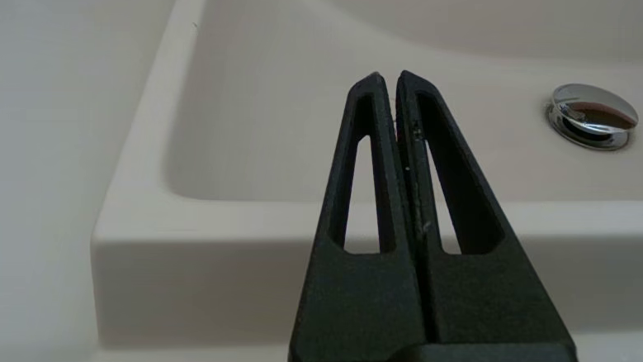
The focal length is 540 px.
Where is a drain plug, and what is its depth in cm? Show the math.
Pixel: (593, 117)
Endpoints: (552, 100), (630, 133)
Apparent size = √((630 - 552)² + (133 - 100)²) = 85 px
Real size ≈ 6.1 cm
Depth = focal length · real size / apparent size = 540 · 6.1 / 85 = 38.8 cm
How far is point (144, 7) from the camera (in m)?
0.368
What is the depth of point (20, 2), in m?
0.362
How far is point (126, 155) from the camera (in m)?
0.173
